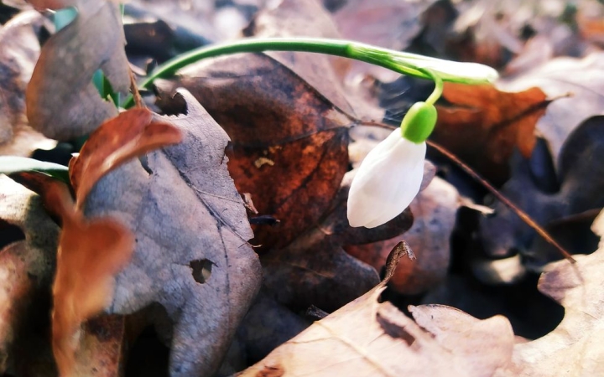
**Using depth, how far is the curled dry leaf seen at <488, 126> from the surface at <207, 284>? No need to be exact.**
4 inches.

**Using depth, how far is the surface at <161, 231> from the small stick seen at <503, 200>? No need to be exact.**
3 inches.

**Using depth, how far is the brown dried leaf seen at <275, 138> from the green flower stem seen at <338, 50>? No need to be exact.**
1 inch.

**Using depth, how far is the snowdrop flower seen at <393, 171> from the surface at <82, 109>? No need to be exact.**
2 inches.

**Which one is more in the foreground, the curled dry leaf seen at <488, 126> or the brown dried leaf seen at <275, 138>?**
The brown dried leaf.

